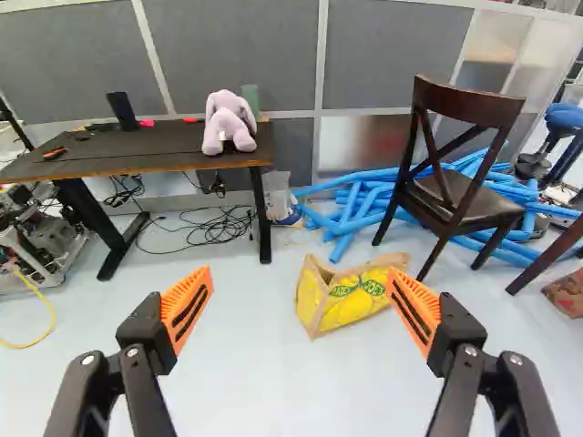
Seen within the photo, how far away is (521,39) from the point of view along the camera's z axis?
121.1 centimetres

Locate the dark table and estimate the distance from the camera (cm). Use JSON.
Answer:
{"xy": [138, 150], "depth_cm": 91.1}

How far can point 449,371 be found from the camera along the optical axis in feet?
0.312

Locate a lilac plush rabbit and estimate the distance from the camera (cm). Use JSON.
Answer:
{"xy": [226, 123], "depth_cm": 82.6}

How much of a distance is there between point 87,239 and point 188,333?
1.807 m

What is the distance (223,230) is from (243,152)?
0.745 m

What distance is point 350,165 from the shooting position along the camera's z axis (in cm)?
161.2

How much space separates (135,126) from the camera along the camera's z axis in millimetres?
1094

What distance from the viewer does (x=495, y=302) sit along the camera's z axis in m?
1.085

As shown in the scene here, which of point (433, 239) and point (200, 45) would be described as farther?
point (433, 239)

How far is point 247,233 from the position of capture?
1465mm

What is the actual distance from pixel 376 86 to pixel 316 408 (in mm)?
1627

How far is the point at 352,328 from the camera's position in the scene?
0.992 m

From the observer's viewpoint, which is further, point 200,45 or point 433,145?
point 200,45

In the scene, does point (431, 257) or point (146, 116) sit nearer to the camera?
point (431, 257)

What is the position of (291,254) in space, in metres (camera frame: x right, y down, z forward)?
(-0.046, 0.163, 1.329)

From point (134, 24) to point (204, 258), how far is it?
1.180 meters

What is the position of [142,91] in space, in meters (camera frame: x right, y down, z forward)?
(-0.822, -0.715, 1.122)

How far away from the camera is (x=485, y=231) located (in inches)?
50.21
